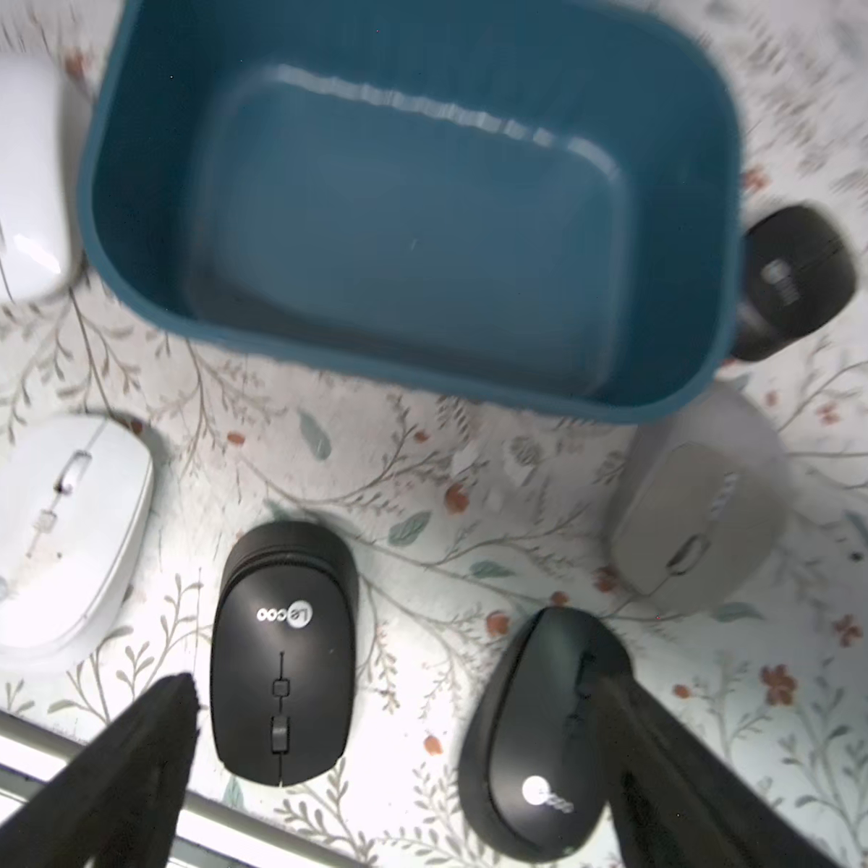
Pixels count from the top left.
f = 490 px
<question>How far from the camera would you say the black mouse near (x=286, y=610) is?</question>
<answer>Close to 18.9 cm.</answer>
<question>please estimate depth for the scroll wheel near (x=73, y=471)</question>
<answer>19.6 cm from the camera.</answer>
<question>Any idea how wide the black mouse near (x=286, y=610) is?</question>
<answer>Looks like 5.5 cm.</answer>
